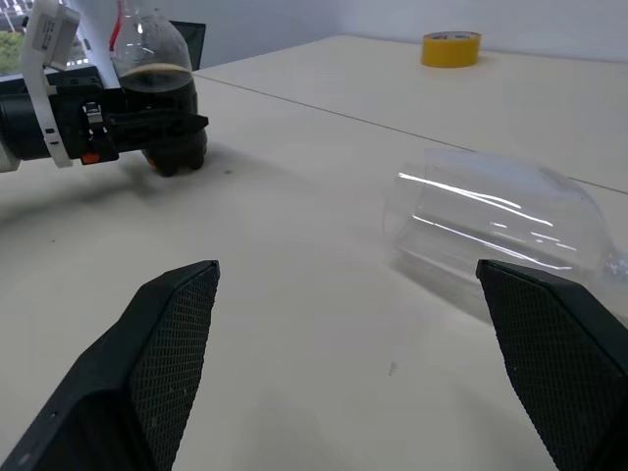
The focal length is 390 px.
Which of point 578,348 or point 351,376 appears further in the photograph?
point 351,376

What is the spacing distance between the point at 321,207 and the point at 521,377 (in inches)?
8.83

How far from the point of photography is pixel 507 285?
8.9 cm

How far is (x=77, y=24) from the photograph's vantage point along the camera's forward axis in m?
0.28

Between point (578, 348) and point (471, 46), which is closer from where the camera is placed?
point (578, 348)

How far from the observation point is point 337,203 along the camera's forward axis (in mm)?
301

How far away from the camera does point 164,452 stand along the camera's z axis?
0.216ft

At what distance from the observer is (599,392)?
0.200 ft

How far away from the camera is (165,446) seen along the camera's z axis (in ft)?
0.22

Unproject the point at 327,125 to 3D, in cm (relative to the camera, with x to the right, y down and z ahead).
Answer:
(2.1, -12.8, 44.9)

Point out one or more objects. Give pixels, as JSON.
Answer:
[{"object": "glass", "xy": [491, 226]}]

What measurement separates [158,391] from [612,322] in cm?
7.9

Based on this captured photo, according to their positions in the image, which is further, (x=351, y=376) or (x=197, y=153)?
(x=197, y=153)

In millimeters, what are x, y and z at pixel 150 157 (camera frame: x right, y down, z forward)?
(-139, -68, 337)

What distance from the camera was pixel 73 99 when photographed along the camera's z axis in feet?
0.94

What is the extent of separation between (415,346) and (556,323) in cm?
12.2

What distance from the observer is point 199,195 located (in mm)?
334

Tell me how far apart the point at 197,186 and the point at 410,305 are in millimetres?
225
